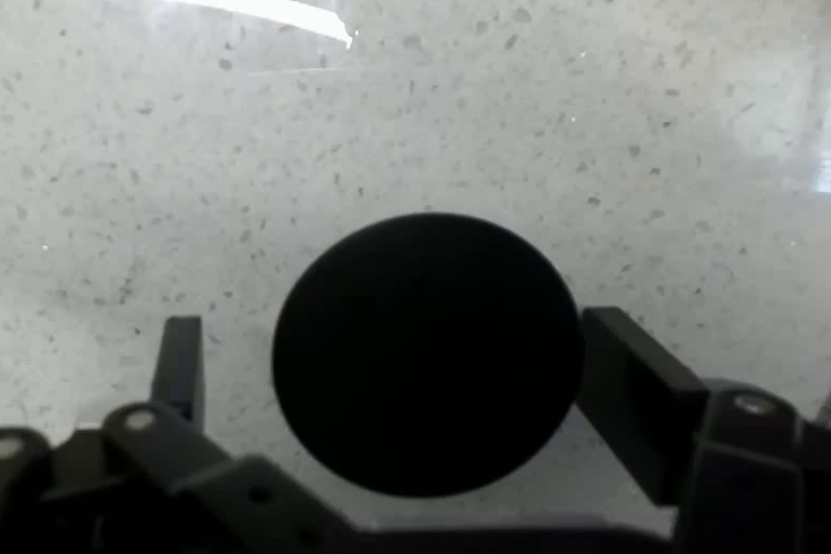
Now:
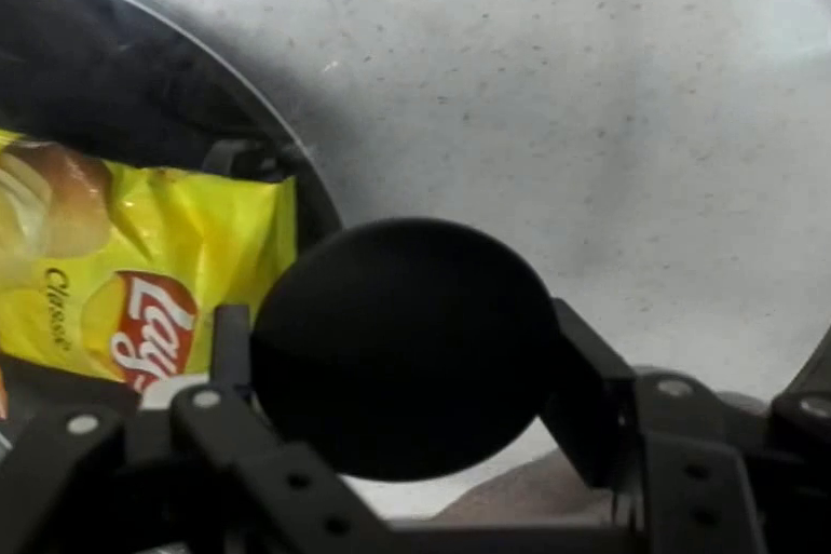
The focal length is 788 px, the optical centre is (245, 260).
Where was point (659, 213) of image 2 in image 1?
out of view
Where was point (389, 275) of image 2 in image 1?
moved
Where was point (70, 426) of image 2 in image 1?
on the gripper
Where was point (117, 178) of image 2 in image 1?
out of view
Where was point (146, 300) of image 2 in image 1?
out of view
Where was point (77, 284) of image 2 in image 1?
out of view
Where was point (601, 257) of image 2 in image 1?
out of view
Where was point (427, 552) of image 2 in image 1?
on the gripper
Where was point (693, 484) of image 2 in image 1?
on the gripper
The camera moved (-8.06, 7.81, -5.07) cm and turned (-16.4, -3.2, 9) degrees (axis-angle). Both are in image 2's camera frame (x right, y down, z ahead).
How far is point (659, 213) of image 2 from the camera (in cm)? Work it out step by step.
Match in image 1: out of view, so can't triangulate
Depth ≈ 32.7 cm
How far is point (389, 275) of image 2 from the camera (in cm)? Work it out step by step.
Match in image 1: it moved, so can't triangulate
Depth ≈ 14.8 cm
